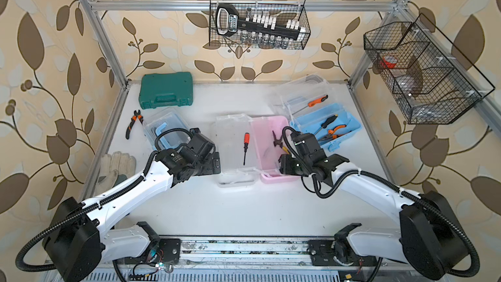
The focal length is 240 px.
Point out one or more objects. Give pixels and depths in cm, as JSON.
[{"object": "black socket wrench set", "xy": [257, 30], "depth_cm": 86.7}, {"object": "green plastic tool case", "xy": [158, 90], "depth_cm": 115.8}, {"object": "red tape roll", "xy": [389, 61], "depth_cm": 82.0}]
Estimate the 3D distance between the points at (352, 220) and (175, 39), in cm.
97.7
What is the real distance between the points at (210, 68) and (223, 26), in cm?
33.7
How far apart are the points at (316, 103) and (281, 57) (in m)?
0.278
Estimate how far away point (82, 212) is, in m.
0.416
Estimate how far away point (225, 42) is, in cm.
110.1
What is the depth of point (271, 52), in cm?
112.5
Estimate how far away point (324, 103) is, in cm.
103.8
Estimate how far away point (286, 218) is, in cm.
82.5
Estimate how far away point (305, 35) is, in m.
0.849
